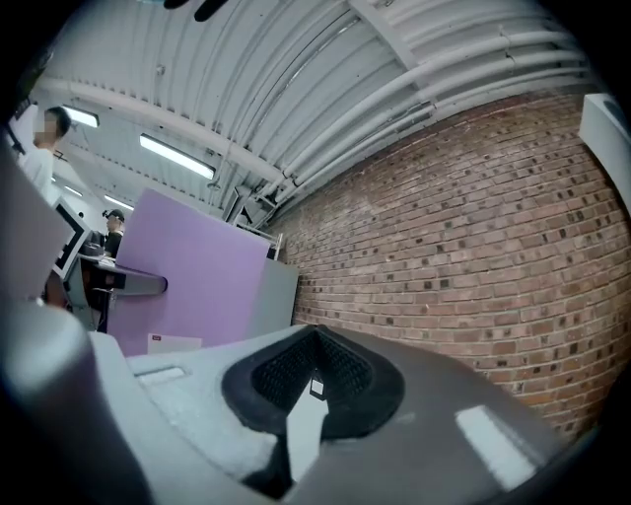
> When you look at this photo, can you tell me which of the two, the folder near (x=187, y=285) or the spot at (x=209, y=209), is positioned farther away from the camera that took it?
the spot at (x=209, y=209)
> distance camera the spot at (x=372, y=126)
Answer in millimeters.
966 millimeters
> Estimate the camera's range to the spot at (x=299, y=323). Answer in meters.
1.194 meters
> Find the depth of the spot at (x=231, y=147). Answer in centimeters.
148.5 centimeters
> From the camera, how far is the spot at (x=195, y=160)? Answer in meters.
1.396 meters
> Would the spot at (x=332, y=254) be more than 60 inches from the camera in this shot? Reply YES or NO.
NO
